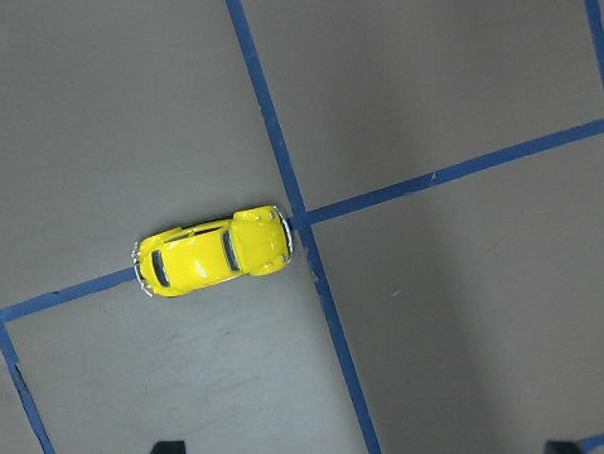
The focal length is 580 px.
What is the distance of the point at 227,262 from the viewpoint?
0.40 meters

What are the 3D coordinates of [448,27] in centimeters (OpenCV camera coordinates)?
(10.3, -14.1, 41.2)

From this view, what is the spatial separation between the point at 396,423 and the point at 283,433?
0.09 meters

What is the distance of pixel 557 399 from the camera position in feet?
1.48

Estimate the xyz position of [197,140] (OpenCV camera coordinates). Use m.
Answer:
(-0.075, -0.062, 0.424)

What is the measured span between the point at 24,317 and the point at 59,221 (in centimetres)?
7.9

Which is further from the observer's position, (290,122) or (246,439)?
(246,439)

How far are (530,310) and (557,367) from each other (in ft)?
0.17

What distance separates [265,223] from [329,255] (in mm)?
57

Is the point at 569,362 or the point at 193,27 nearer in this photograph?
the point at 193,27

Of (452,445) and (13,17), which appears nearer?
(13,17)

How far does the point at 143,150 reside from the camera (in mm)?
424

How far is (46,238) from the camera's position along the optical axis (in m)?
0.43

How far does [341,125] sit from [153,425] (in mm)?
271

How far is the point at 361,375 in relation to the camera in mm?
447

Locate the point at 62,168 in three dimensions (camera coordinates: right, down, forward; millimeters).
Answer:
(-172, -42, 425)

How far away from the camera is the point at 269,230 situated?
1.347ft

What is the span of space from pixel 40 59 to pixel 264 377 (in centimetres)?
28.0

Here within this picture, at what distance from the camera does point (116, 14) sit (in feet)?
1.35

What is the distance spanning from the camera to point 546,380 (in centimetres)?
44.8

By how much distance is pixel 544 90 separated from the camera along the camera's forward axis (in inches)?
16.46
